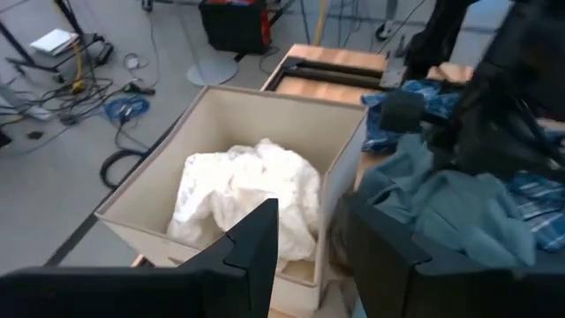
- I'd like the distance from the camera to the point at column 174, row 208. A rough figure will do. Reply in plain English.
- The range from the camera to the point at column 174, row 208 is 46 centimeters.
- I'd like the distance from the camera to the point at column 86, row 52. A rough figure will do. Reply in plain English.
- The range from the camera to the point at column 86, row 52 is 243 centimeters.
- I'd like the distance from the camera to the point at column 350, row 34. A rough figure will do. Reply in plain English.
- The range from the camera to the point at column 350, row 34 is 235 centimeters.
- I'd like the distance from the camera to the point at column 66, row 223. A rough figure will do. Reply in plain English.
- The range from the camera to the point at column 66, row 223 is 146 centimeters.
